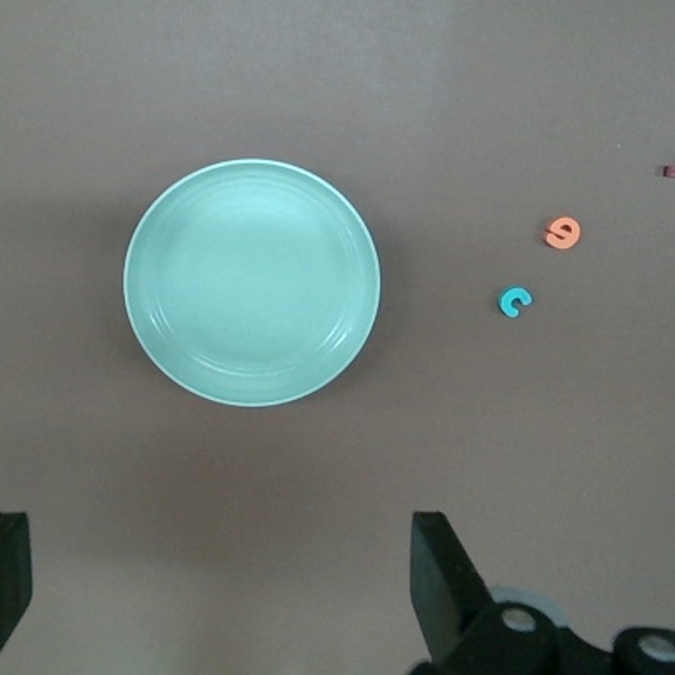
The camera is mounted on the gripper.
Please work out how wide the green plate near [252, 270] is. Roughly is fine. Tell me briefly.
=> The green plate near [252, 270] is roughly 196 millimetres across.
